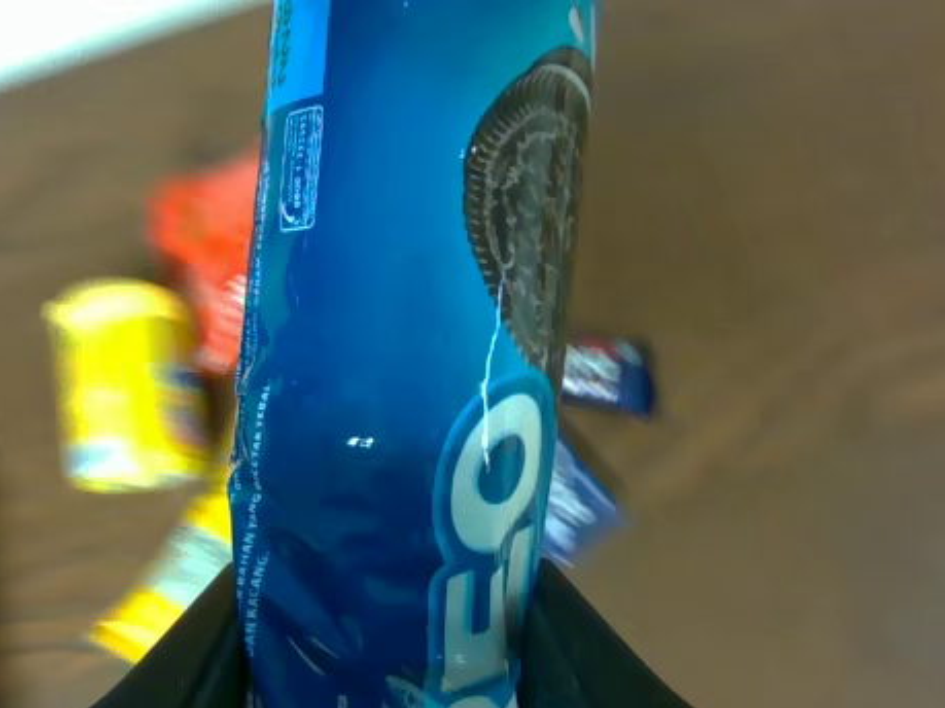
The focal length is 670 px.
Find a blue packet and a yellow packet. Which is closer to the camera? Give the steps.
Blue packet: at (429, 93), depth: about 7.4 cm
Yellow packet: at (122, 326), depth: about 30.5 cm
Comparison: 7.4 < 30.5
Closer: blue packet
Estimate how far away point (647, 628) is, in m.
0.294
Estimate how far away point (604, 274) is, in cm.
33.5
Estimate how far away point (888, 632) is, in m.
0.282
